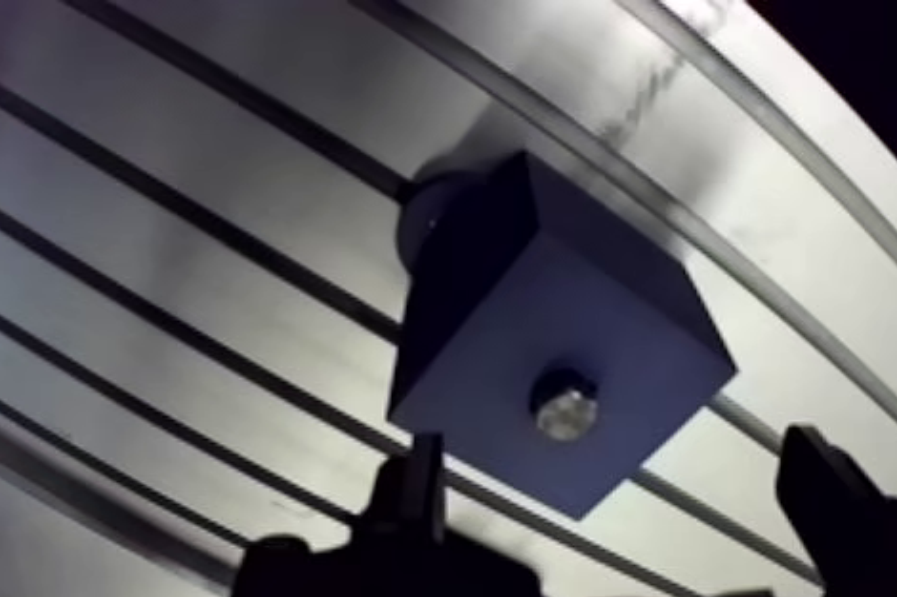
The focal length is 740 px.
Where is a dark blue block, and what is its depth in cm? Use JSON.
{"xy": [550, 292], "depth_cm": 19.0}
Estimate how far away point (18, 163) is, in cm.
23.4
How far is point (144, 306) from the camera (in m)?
0.276
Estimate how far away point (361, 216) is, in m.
0.252
